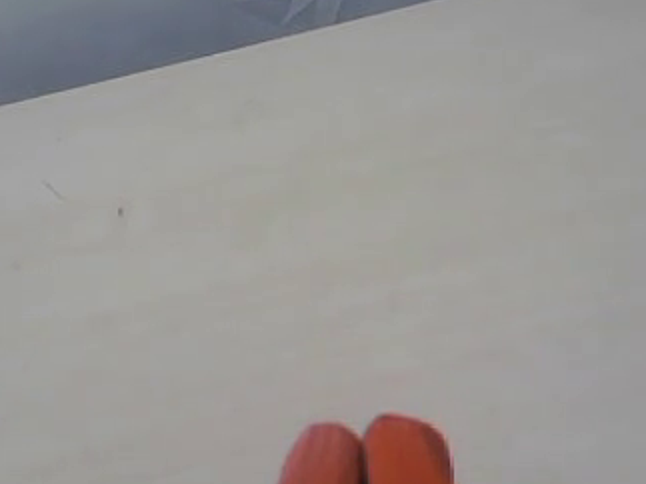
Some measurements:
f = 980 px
**distance pixel x=133, y=39 and pixel x=423, y=315
Use meters. A rough figure will do. Digits only.**
0.40

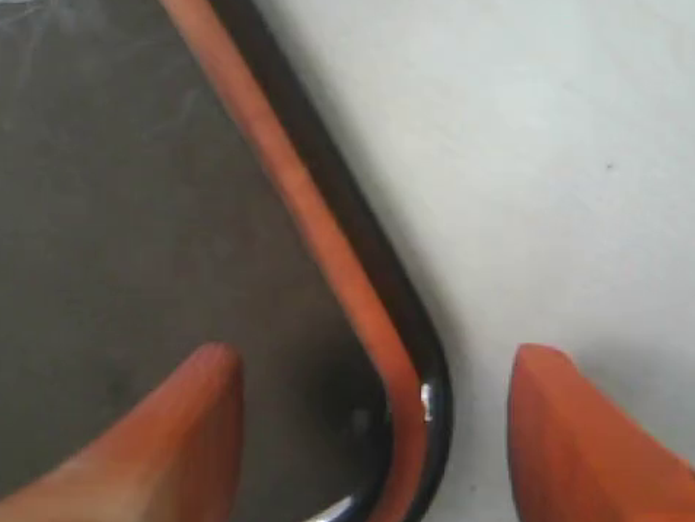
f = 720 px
**distance pixel x=571, y=2 and pixel x=172, y=414
Use meters. A rough figure will do. Digits only.**
0.09

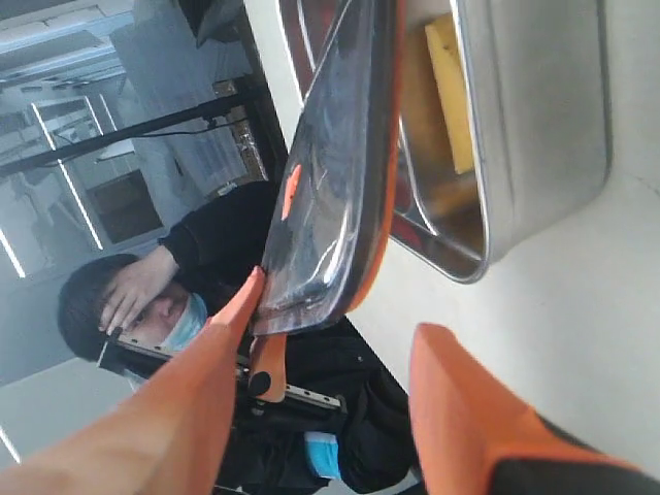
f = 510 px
**distance pixel x=36, y=322 and pixel x=158, y=145
Use meters. A rough figure will do. Digits only.**
0.76

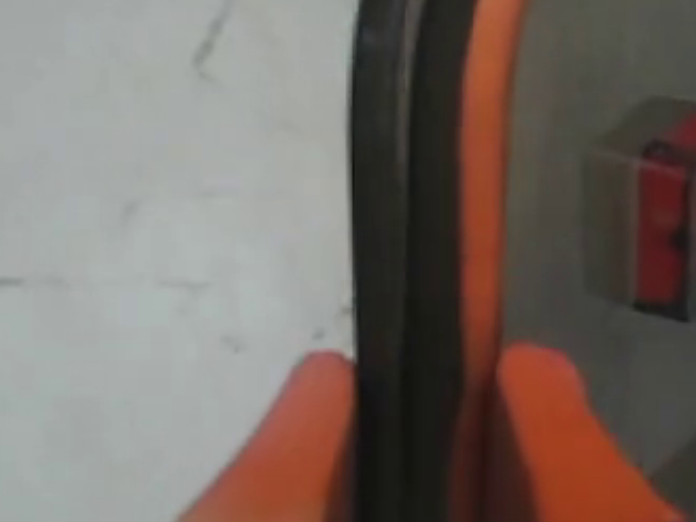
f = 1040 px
**distance pixel x=162, y=149 and pixel x=476, y=283
Use meters. A rough figure will do. Digits only.**
0.16

